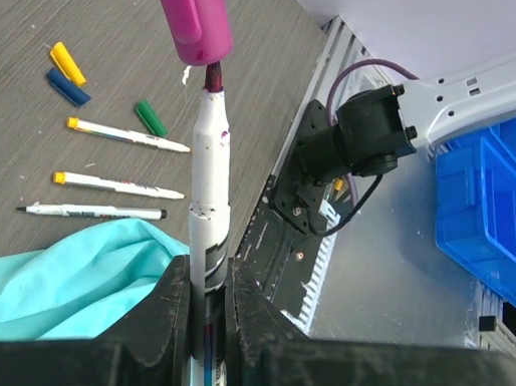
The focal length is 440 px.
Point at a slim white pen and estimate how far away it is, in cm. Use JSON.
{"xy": [58, 210], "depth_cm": 35.8}
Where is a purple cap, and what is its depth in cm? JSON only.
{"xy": [200, 48], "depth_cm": 8.1}
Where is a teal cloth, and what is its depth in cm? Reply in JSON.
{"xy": [58, 292], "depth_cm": 32.8}
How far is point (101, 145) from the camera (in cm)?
40.4
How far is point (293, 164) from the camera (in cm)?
55.0
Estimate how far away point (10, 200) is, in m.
0.344
